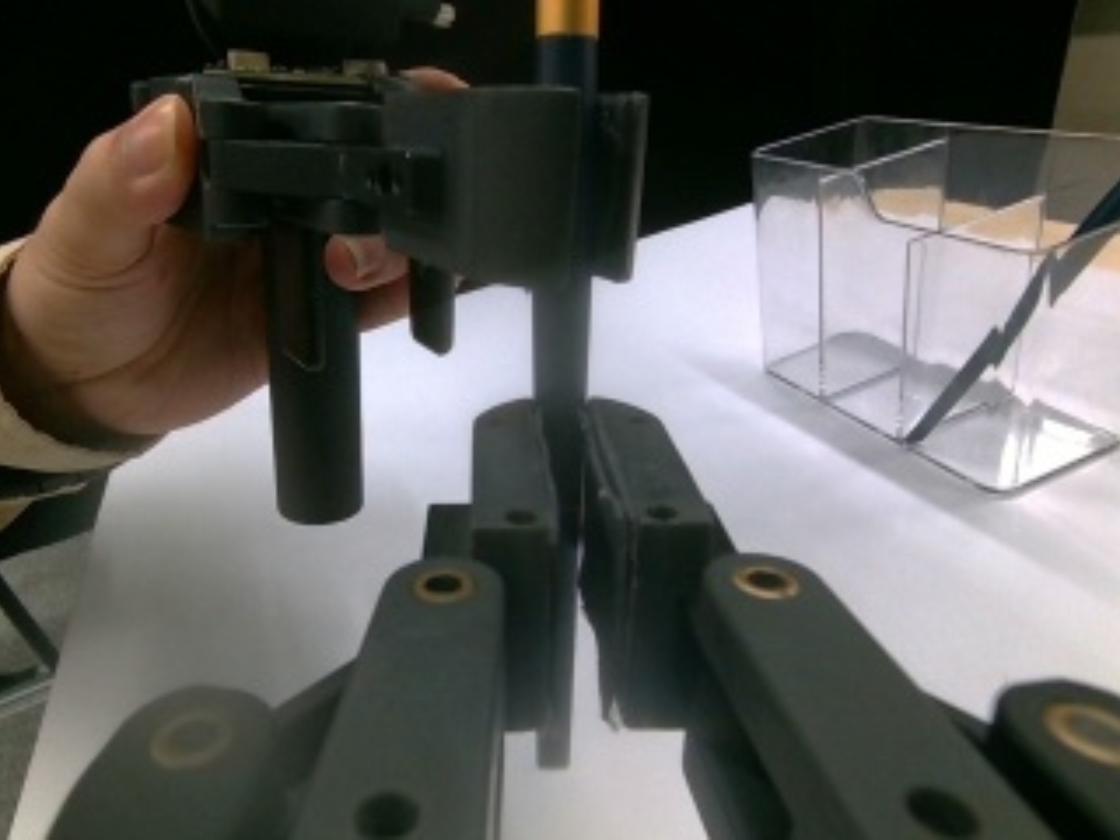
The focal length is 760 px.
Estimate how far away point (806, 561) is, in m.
0.242
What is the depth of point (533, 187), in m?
0.091
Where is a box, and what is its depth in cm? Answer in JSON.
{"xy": [922, 250], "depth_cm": 23.9}
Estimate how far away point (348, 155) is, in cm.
11.4
